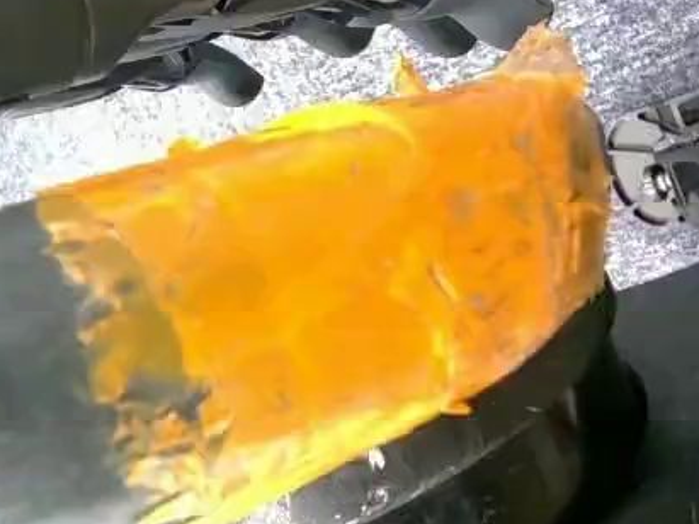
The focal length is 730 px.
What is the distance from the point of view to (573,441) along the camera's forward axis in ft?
0.325

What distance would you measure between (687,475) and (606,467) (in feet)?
0.035

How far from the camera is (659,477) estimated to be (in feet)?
0.325

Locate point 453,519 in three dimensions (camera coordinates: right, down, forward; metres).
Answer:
(0.013, 0.031, 0.089)

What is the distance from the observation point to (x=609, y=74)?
0.559m

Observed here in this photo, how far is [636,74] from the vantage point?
54.8cm

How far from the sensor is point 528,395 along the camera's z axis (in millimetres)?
91

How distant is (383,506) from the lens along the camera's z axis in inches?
3.28

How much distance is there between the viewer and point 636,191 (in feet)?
1.836

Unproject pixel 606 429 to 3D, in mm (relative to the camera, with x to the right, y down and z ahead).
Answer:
(37, 24, 106)

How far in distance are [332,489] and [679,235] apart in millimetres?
550

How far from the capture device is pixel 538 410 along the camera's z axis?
92 mm

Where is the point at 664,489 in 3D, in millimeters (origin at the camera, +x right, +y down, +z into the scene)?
(42, 30, 97)

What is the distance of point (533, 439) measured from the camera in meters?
0.094
